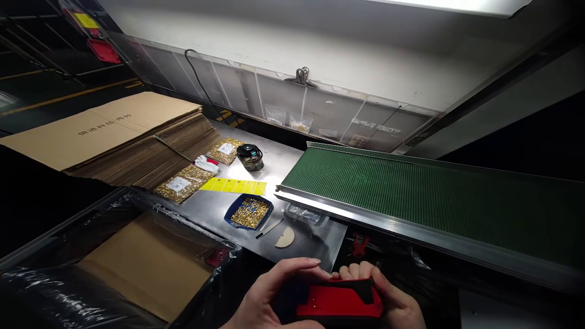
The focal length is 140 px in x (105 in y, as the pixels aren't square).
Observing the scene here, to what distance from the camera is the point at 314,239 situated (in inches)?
24.43

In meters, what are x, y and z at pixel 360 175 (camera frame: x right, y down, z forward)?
(0.241, 0.056, 0.564)

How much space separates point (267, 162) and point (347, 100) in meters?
0.579

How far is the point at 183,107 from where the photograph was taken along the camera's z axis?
0.642 metres

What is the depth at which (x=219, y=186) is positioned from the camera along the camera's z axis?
740 mm

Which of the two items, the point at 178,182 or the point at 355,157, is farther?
the point at 178,182

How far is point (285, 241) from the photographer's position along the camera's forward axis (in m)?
0.594

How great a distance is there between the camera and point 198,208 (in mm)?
685

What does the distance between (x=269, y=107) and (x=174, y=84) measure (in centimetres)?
65.5

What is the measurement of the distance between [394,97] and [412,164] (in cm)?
34.1

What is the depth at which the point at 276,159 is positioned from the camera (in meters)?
0.878

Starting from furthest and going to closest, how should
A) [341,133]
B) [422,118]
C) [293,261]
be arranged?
[341,133]
[422,118]
[293,261]

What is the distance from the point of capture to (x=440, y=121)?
0.428 meters

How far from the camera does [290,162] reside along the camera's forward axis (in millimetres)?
866

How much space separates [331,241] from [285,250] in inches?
7.80

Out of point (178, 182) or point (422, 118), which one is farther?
point (178, 182)

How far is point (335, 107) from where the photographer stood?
1.813 ft

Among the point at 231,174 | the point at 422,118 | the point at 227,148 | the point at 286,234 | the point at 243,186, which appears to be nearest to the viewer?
the point at 422,118

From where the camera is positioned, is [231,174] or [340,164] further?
[231,174]

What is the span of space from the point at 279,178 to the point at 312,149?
0.947ft

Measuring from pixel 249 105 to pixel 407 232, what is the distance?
921mm

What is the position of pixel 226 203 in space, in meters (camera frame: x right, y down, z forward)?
(-0.349, 0.250, 0.702)

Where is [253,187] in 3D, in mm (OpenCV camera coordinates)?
(-232, 160, 748)
